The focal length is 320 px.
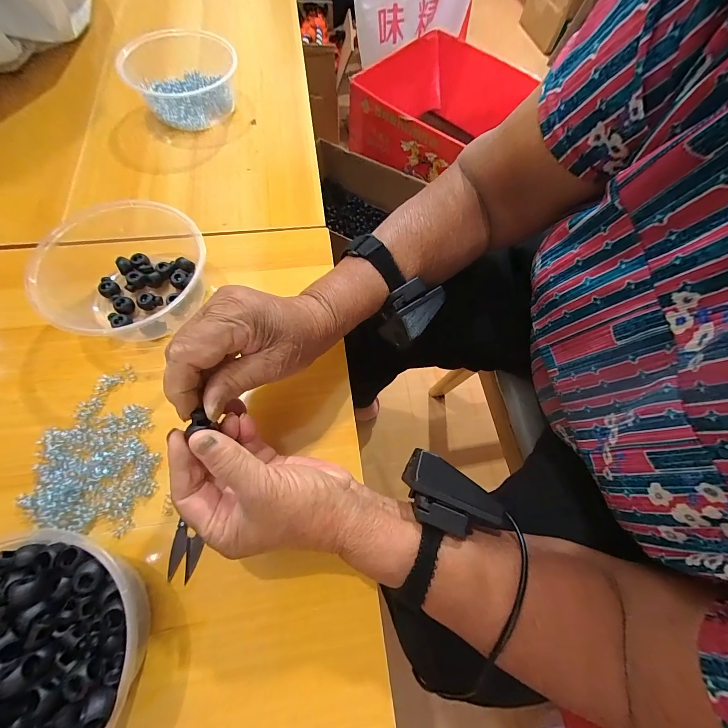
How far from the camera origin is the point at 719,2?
0.424 ft

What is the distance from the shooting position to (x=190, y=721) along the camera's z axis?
0.216m

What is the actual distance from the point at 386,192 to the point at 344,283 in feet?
2.444

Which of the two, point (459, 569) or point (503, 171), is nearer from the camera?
point (459, 569)

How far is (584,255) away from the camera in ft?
0.708

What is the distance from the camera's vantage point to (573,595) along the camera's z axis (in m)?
0.204

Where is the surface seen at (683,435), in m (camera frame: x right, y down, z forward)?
(0.171, 0.038, 0.171)

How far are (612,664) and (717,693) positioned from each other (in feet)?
0.168

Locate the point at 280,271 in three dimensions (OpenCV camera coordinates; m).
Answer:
(-0.093, -0.103, 0.359)

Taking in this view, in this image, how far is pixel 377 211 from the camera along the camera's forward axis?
93.2cm

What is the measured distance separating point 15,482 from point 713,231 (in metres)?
0.490

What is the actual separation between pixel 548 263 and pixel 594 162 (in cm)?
6.9

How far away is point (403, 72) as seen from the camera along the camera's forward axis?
2.781 ft

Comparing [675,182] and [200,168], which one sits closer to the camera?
[675,182]

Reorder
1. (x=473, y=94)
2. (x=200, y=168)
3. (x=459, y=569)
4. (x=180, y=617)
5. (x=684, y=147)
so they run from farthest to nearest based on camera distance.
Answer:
(x=473, y=94), (x=200, y=168), (x=180, y=617), (x=459, y=569), (x=684, y=147)

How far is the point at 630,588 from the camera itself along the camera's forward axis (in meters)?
0.213

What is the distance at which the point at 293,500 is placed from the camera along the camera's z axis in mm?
195

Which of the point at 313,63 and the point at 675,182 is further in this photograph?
the point at 313,63

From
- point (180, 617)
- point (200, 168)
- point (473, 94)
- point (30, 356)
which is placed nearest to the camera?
point (180, 617)

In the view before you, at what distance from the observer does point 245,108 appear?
1.509ft

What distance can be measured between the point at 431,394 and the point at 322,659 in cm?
64.9

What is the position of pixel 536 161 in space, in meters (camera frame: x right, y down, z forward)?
(0.120, -0.141, 0.224)

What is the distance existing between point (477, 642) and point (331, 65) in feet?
4.432
